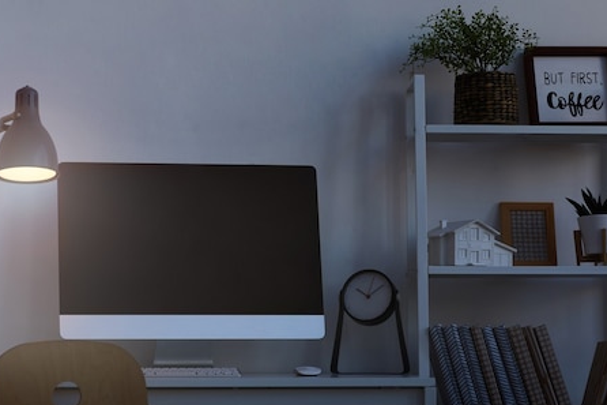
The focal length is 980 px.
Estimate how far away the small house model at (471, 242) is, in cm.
291.6
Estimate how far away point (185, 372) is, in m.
2.604
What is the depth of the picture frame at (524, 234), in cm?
311.3
